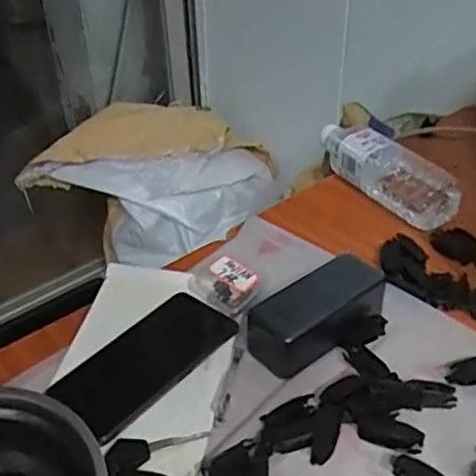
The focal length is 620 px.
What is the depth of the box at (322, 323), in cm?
56.4
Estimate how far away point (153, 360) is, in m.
0.546
